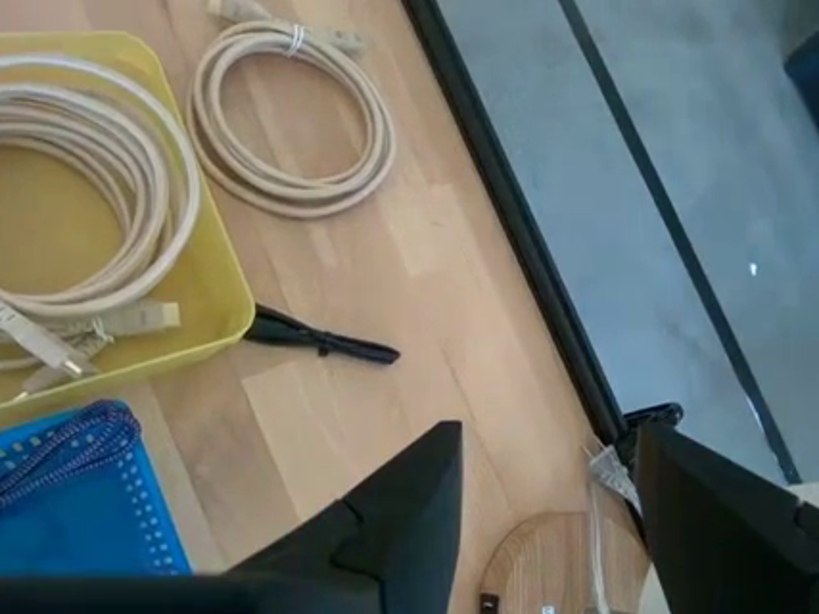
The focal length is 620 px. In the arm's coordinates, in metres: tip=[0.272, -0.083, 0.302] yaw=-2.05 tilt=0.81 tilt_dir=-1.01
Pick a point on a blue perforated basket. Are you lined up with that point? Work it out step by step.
Blue perforated basket: at (89, 528)
Where the gripper would land, going straight down: (264, 516)
Offset right in the picture ~ -0.090 m
Offset up in the picture ~ -0.009 m
Picture right, in the arm's axes = (cos(yaw), sin(yaw)) = (cos(-2.05), sin(-2.05)) = (-0.461, -0.887)
Picture up, in the arm's axes = (-sin(yaw), cos(yaw)) = (0.887, -0.461)
Move = offset right * picture right + offset up * picture up = -0.090 * (-0.461, -0.887) + (-0.009) * (0.887, -0.461) = (0.034, 0.084) m
Target = tip + move = (0.272, -0.083) + (0.034, 0.084) = (0.306, 0.001) m
Distance to move = sqrt(0.034**2 + 0.084**2) = 0.091 m
Lined up (within 0.02 m)? 0.091 >= 0.02, so no
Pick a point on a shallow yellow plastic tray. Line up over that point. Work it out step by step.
Shallow yellow plastic tray: at (22, 213)
Where the gripper would land, going straight down: (264, 516)
Offset right in the picture ~ -0.152 m
Offset up in the picture ~ 0.161 m
Picture right, in the arm's axes = (cos(yaw), sin(yaw)) = (cos(-2.05), sin(-2.05)) = (-0.461, -0.887)
Picture up, in the arm's axes = (-sin(yaw), cos(yaw)) = (0.887, -0.461)
Move = offset right * picture right + offset up * picture up = -0.152 * (-0.461, -0.887) + 0.161 * (0.887, -0.461) = (0.213, 0.061) m
Target = tip + move = (0.272, -0.083) + (0.213, 0.061) = (0.485, -0.022) m
Distance to move = sqrt(0.213**2 + 0.061**2) = 0.222 m
Lined up before moving (within 0.02 m)? 0.222 >= 0.02, so no
